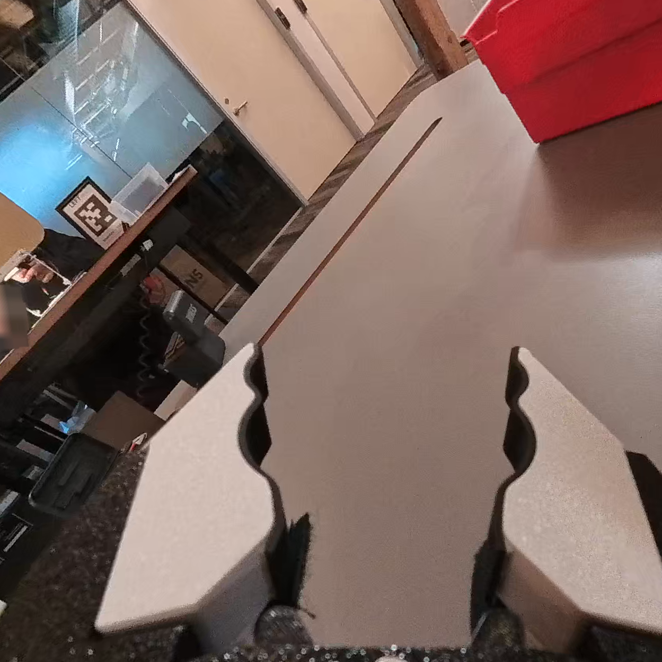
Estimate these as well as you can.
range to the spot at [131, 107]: 3.73 m
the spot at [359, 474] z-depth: 0.25 m
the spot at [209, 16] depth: 3.96 m
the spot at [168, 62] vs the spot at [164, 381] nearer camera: the spot at [164, 381]
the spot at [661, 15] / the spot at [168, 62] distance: 4.27 m
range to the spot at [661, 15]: 0.25 m
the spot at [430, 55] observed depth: 3.46 m
